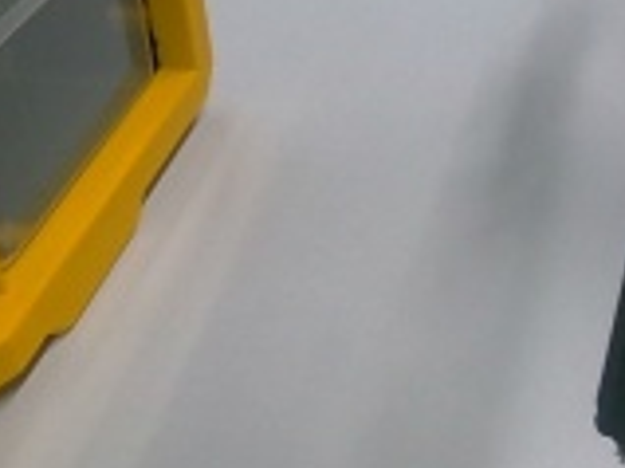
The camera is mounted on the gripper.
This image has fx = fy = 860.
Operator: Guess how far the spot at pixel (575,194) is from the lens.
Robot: 0.283 m
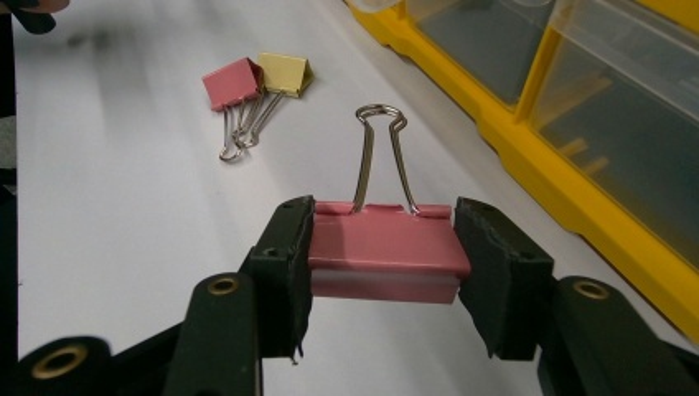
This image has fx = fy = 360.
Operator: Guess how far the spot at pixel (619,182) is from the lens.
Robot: 0.159 m
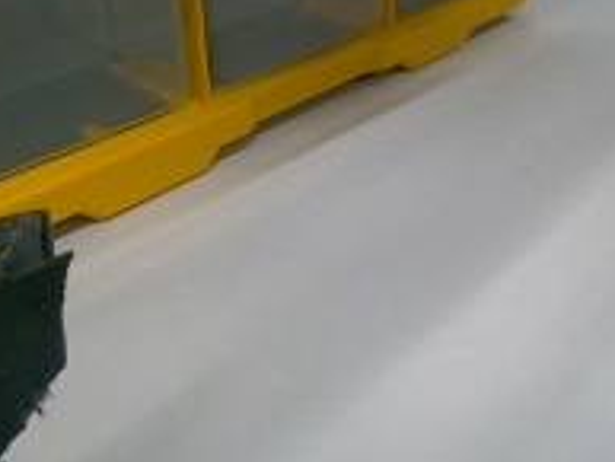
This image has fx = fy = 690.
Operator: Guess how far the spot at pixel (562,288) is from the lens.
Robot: 0.234 m
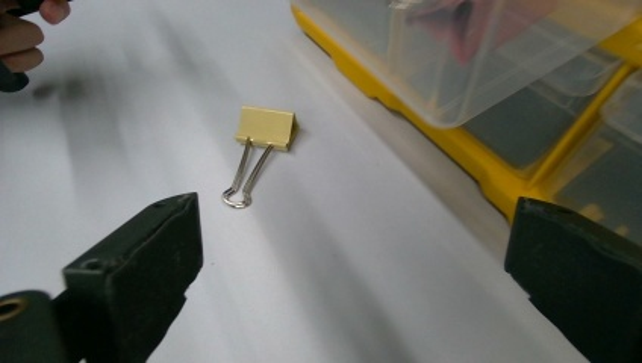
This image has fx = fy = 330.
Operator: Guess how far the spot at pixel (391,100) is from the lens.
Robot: 0.238 m
